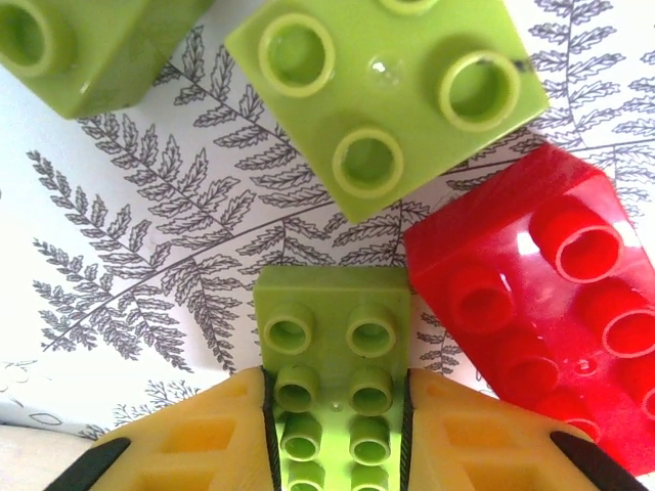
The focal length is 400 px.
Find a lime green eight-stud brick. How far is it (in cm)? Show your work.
Position in the image: (333, 322)
Opposite edges: (275, 378), (404, 378)
Size in the image = 404 - 275 = 129 px
Real size ≈ 2.7 cm
Depth = focal length × real size / size in the image = 400 × 2.7 / 129 = 8.4 cm
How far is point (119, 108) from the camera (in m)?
0.069
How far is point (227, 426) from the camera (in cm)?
7.0
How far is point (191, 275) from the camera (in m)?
0.090
